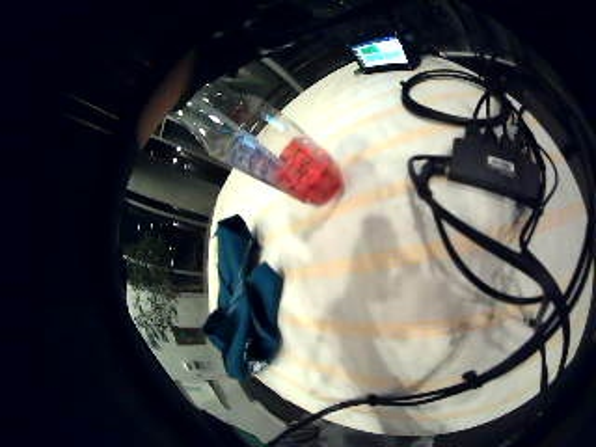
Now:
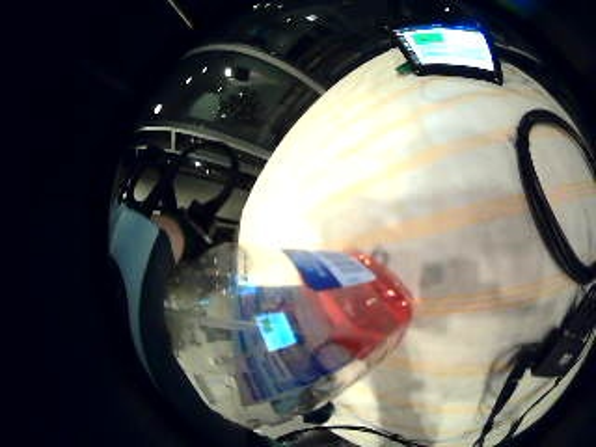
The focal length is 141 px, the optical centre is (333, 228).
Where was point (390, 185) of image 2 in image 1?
[333, 124]
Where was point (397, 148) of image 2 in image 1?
[340, 109]
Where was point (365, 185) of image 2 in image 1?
[320, 128]
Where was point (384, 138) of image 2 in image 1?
[334, 107]
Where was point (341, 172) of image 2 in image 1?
[308, 127]
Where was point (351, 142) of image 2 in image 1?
[316, 112]
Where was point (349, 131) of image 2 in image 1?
[316, 108]
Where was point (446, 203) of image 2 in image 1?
[360, 122]
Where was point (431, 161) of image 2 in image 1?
[355, 110]
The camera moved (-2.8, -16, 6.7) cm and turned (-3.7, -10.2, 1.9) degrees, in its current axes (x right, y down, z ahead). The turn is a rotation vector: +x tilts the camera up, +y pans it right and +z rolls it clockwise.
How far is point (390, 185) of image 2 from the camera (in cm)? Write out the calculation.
Match in image 1: (333, 124)
Lens distortion: too large to triangulate
Depth ≈ 13.9 cm
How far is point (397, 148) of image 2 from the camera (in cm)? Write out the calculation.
Match in image 1: (340, 109)
Lens distortion: too large to triangulate
Depth ≈ 13.5 cm
